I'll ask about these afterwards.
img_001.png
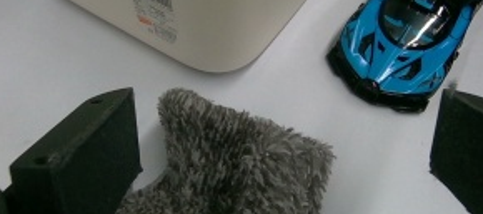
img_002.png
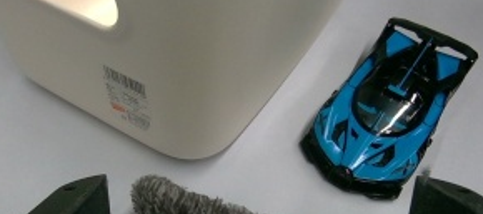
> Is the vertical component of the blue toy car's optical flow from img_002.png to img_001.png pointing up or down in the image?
up
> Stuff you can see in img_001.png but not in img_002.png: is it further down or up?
down
